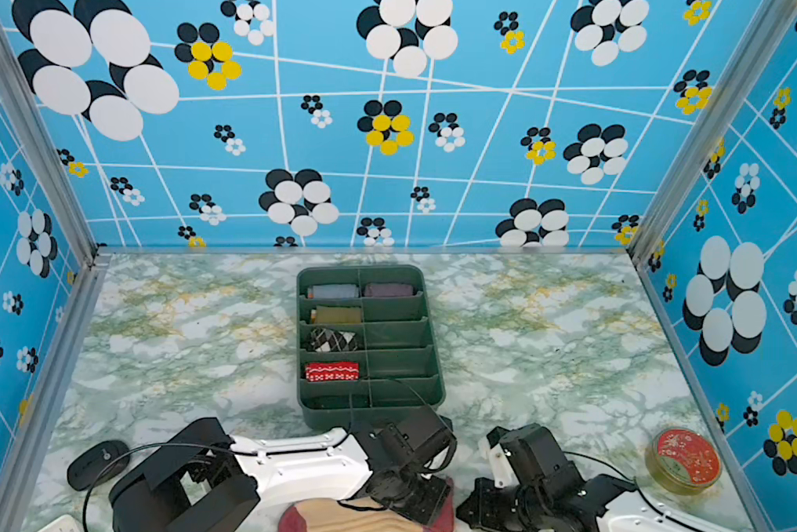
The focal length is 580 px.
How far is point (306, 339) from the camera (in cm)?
102.4
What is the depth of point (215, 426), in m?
0.519
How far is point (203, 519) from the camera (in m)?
0.467
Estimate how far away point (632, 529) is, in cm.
57.6
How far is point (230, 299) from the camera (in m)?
1.145
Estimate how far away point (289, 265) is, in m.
1.214
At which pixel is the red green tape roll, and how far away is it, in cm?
(688, 456), 89.5 cm
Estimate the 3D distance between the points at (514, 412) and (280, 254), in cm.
56.3
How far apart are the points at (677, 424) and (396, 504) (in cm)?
54.3
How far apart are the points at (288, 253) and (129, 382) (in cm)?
42.3
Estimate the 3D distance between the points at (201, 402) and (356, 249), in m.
0.488
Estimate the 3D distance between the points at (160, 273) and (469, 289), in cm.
63.2
